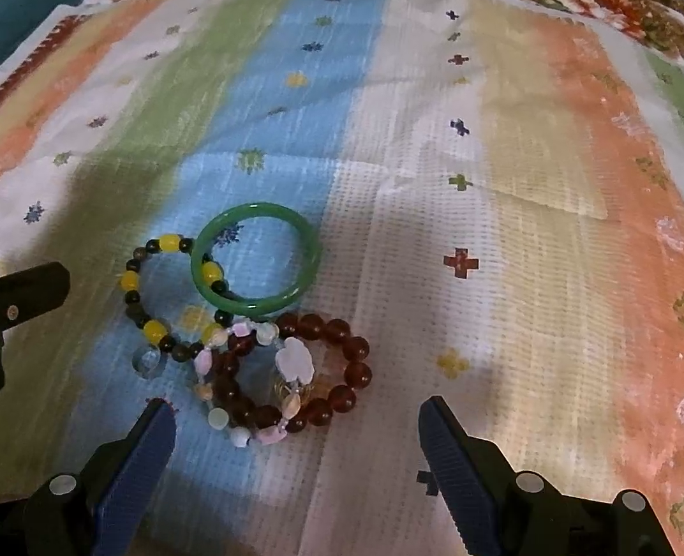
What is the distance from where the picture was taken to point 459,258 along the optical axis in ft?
0.717

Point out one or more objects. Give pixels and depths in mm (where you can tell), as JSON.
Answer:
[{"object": "green bangle", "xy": [257, 258]}, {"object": "pale shell bracelet", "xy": [241, 395]}, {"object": "red bead bracelet", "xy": [337, 376]}, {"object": "yellow-and-dark bead bracelet", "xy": [152, 306]}, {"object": "striped cloth", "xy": [528, 197], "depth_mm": 239}]

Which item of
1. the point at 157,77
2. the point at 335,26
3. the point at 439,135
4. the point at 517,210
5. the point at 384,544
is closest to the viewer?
the point at 384,544

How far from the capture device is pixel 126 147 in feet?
0.933

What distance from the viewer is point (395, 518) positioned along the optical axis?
6.09 inches

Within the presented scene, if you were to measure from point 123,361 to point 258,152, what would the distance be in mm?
167

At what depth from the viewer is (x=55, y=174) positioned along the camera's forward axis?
273mm

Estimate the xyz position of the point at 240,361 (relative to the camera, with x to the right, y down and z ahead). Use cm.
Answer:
(-5.3, 4.3, 19.6)

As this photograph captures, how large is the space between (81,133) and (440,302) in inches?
13.88

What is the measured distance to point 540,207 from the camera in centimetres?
23.5

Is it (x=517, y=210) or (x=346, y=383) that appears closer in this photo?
(x=346, y=383)

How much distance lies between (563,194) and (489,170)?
5.7 centimetres

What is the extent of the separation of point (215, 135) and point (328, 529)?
27.7 cm

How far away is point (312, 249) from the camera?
22.3 centimetres

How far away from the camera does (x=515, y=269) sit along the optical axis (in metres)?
0.214

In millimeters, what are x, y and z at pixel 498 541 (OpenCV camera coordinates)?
(34, 53, 63)

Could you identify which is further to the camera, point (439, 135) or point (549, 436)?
point (439, 135)

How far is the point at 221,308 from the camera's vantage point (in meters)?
0.204
